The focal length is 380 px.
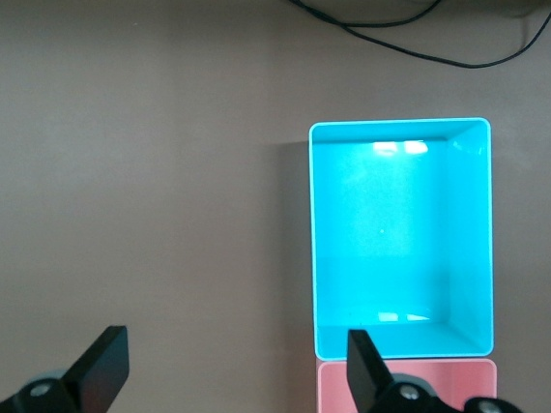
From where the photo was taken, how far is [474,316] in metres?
0.544

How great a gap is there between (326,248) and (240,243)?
5.41 inches

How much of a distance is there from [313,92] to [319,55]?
5.9 centimetres

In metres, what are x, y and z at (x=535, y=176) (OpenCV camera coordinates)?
(0.413, -0.048, 0.601)

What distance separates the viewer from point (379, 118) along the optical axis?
59.5 centimetres

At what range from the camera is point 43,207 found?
0.592 m

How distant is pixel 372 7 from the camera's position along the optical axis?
23.10 inches

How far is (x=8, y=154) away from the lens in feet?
1.928

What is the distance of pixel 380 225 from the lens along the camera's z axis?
0.601 meters

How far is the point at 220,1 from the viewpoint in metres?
0.583

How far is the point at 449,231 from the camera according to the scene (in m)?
0.600

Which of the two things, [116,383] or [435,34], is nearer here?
[116,383]

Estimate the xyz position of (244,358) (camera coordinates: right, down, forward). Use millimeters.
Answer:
(-51, 246, 607)

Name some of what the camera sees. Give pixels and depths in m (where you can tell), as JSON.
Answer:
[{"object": "blue bin", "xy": [319, 227]}, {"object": "pink bin", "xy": [447, 378], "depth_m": 0.610}]

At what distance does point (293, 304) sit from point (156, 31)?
19.21 inches

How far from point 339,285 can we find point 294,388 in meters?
0.183

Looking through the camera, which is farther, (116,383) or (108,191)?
(108,191)

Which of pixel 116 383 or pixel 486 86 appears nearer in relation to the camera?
pixel 116 383
